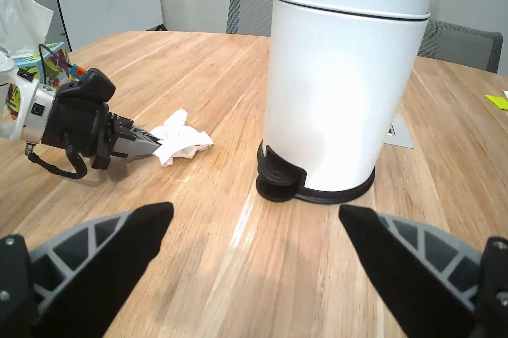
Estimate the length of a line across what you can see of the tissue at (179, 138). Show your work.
Real span ~ 7.3 cm
Opposite edges: (157, 157), (194, 128)
Apparent span = sqrt((194 - 157)**2 + (157 - 128)**2) = 47 px
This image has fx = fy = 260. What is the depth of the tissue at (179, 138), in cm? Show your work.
Depth = focal length * real span / apparent span = 260 * 7.3 / 47 = 40.4 cm
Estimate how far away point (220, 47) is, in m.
0.85
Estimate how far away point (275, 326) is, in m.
0.22
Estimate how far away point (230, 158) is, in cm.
40.6
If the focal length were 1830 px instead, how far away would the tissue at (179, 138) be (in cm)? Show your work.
Depth = focal length * real span / apparent span = 1830 * 7.3 / 47 = 284.2 cm
